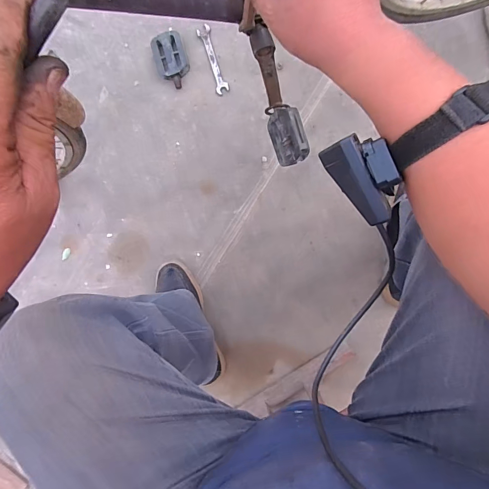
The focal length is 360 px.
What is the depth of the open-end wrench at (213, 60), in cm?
76.7
